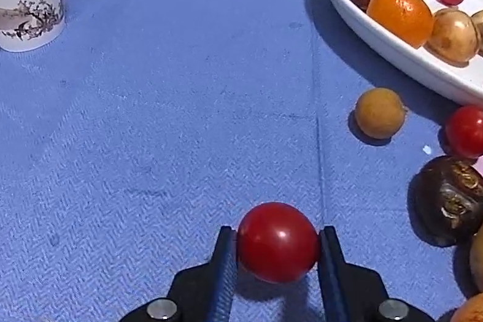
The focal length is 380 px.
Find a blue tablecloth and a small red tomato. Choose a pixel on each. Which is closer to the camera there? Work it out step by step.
Blue tablecloth: pixel (98, 141), depth: about 16.9 cm
Small red tomato: pixel (277, 242), depth: about 11.1 cm
Compare the depths: 11.1 < 16.9
Closer: small red tomato
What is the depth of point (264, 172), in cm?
17.5
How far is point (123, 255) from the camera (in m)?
0.14
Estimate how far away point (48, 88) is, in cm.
18.5
